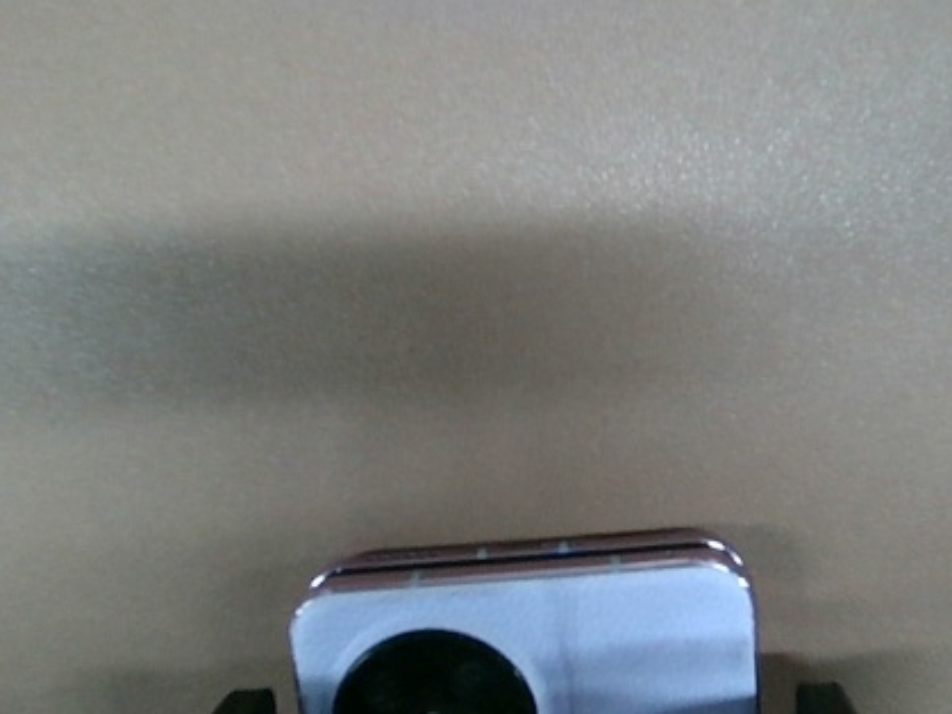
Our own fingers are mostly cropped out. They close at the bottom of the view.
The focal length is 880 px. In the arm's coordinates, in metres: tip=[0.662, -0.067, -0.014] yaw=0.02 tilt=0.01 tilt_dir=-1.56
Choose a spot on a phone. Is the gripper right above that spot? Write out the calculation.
Phone: pixel (616, 708)
Going straight down, the gripper lands at: (538, 701)
Gap right in the picture ≈ 0.013 m
Gap up in the picture ≈ 0.011 m
Picture right, in the arm's axes = (cos(yaw), sin(yaw)) = (cos(0.02), sin(0.02)) = (1.000, 0.020)
Picture up, in the arm's axes = (-sin(yaw), cos(yaw)) = (-0.020, 1.000)
Move = gap right × picture right + gap up × picture up = 0.013 × (1.000, 0.020) + 0.011 × (-0.020, 1.000) = (0.013, 0.011) m
Goal = tip + move = (0.662, -0.067) + (0.013, 0.011) = (0.675, -0.056) m
Length of the move = √(0.013² + 0.011²) = 0.017 m
Lined up (within 0.02 m)? 0.017 < 0.02, so yes
